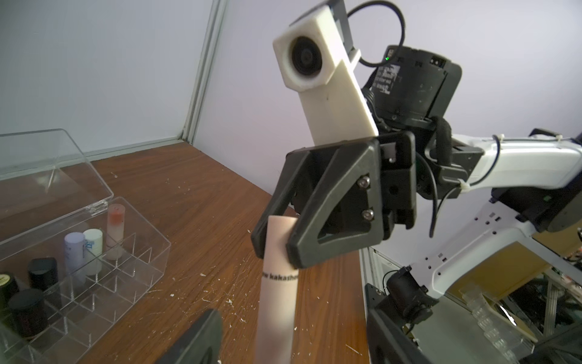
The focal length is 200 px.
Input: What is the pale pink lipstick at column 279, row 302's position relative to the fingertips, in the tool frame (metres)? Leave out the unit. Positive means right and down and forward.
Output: -0.006, -0.002, 0.004
